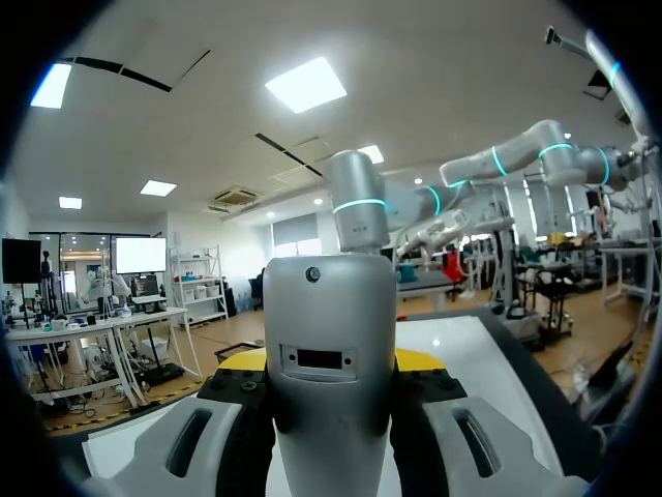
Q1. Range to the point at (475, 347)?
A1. Maybe 0.41 metres.

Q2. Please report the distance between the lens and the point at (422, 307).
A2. 3.28 metres from the camera.

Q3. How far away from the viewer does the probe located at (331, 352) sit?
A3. About 0.07 metres from the camera.

